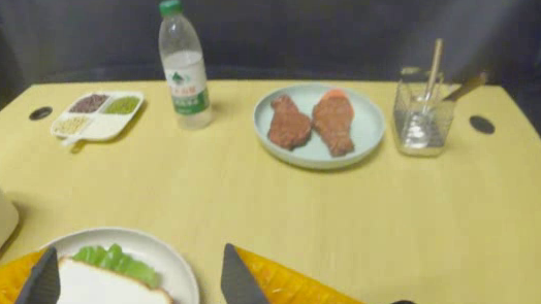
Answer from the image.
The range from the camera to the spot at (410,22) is sixty-two centimetres.
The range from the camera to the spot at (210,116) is fifty-five centimetres.
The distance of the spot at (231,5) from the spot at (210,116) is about thirty centimetres.
